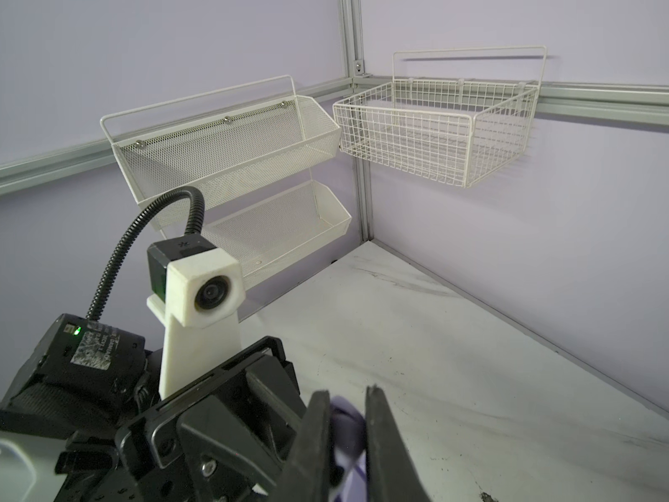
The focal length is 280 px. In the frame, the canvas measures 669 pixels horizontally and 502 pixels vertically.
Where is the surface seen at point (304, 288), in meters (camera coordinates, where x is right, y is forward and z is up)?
(-0.075, 0.724, -0.088)

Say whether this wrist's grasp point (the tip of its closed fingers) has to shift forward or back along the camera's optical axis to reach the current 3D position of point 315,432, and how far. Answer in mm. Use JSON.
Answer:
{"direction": "back", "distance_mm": 21}

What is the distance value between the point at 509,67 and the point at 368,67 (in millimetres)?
310

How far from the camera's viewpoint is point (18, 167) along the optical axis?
1.271 feet

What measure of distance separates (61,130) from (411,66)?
0.571 meters

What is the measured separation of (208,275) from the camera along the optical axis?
14.6 cm

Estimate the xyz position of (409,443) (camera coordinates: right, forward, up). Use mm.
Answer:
(115, 429, -272)

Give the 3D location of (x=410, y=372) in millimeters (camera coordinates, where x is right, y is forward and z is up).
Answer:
(139, 514, -206)

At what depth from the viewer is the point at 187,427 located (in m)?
0.144

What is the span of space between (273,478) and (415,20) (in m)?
0.611

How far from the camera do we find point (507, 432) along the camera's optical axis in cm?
41.8

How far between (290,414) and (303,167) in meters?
0.419

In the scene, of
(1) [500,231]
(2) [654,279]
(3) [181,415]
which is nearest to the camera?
(3) [181,415]

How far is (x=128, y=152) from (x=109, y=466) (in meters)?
0.405

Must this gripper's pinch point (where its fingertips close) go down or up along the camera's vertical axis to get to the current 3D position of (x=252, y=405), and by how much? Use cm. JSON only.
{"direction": "down", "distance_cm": 4.1}

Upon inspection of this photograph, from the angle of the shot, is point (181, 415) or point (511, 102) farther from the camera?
point (511, 102)

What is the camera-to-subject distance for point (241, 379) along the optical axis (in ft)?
0.578

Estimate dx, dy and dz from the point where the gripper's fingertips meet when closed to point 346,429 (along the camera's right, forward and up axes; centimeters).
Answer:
(0.2, -0.5, -0.5)

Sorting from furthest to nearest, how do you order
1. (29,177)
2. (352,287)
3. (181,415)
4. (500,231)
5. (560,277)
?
(352,287), (500,231), (560,277), (29,177), (181,415)

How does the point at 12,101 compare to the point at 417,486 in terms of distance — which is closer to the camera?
the point at 417,486

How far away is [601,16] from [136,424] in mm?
545

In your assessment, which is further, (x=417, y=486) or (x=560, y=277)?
(x=560, y=277)

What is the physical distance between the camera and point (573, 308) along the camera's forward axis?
46.6cm

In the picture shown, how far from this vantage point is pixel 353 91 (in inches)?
24.99

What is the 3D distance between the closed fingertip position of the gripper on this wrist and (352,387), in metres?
0.453

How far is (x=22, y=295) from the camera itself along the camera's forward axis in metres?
0.454

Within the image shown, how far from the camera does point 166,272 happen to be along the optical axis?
0.148 meters
